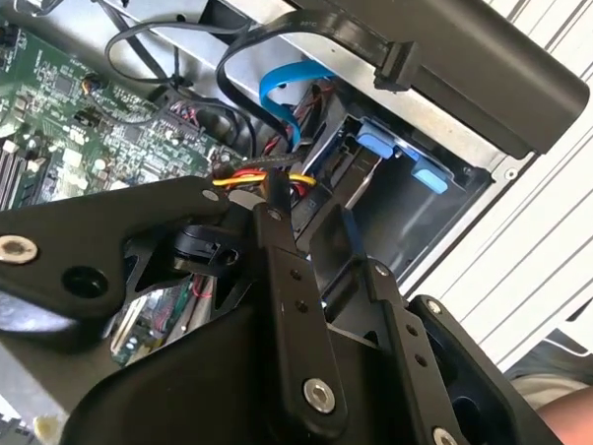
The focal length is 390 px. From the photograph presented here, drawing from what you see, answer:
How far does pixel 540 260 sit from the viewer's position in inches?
15.40

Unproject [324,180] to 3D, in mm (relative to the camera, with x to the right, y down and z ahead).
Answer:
(13, -20, 183)

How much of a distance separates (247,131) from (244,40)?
0.557 ft

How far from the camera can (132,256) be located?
0.294 ft

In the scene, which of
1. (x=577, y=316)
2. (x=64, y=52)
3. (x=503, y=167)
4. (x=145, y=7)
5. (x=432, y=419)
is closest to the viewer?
(x=432, y=419)

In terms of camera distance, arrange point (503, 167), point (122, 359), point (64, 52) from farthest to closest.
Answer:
point (122, 359) > point (64, 52) > point (503, 167)

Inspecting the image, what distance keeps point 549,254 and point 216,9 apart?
1.239ft

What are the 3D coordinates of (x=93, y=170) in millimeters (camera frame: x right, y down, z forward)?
(-170, -43, 321)

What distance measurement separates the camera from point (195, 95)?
0.294 metres

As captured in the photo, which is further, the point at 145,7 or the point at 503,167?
the point at 145,7

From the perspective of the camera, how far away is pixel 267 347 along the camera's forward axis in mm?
73

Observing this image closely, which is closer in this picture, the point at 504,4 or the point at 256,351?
the point at 256,351

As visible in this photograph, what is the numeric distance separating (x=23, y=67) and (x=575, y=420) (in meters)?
0.867

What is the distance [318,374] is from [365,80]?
0.114 metres

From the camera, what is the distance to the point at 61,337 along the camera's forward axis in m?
0.062

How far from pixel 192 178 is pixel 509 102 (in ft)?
0.406

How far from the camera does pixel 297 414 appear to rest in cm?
5.9

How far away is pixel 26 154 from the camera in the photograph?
29.5 centimetres

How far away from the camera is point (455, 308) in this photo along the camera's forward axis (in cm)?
41.8

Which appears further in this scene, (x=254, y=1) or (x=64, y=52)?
(x=64, y=52)

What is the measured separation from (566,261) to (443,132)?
327 mm

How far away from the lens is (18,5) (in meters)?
0.144

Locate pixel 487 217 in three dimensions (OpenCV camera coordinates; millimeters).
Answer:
(181, -5, 370)
